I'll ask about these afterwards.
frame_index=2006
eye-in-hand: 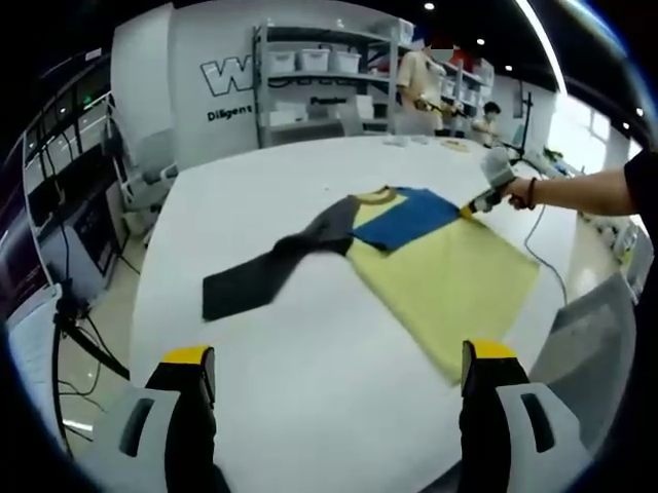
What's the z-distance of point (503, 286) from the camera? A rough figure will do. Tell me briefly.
Roughly 30 cm.
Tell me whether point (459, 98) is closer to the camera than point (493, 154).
No.
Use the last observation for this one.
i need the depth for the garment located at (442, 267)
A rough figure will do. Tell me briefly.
34 cm.
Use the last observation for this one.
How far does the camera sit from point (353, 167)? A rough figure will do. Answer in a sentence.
Point (353, 167) sits about 70 cm away.
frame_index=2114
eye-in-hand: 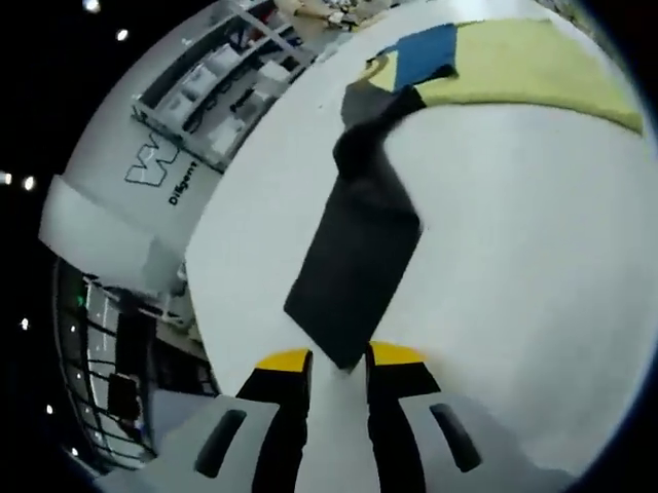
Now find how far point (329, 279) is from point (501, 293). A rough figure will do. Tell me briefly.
approx 12 cm
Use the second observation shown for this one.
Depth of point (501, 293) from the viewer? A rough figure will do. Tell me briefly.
Maybe 9 cm.
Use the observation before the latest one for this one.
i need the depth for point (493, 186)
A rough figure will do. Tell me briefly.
Around 36 cm.
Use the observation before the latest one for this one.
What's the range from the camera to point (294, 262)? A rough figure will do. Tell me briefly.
Approximately 35 cm.
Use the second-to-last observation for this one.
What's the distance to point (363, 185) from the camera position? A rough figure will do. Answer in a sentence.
I'd estimate 59 cm.
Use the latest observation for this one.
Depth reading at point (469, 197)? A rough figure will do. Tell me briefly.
12 cm, roughly.
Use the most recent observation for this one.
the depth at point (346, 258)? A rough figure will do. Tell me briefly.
About 16 cm.
